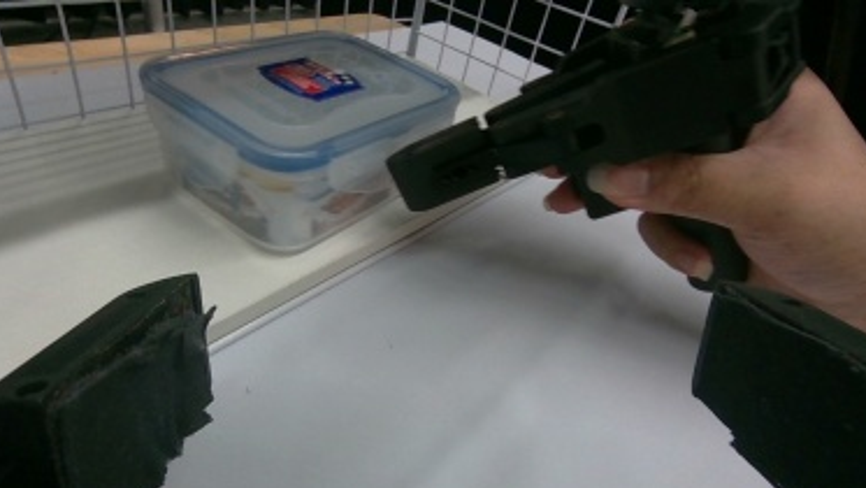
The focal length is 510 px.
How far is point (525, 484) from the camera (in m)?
0.170
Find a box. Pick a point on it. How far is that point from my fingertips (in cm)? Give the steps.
Where the fingertips would meet: at (447, 312), depth ≈ 11.4 cm
Box: at (286, 112), depth ≈ 19.5 cm
Forward = object depth − fingertip depth = 19.5 − 11.4 = 8.1 cm
Right of the fingertips ≈ -5.5 cm
Down from the fingertips ≈ -7.2 cm
Distance = √(forward² + right² + down²) = √(8.1² + (-5.5)² + (-7.2)²) = 12.2 cm
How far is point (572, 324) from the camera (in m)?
0.235
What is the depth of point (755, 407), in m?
0.079
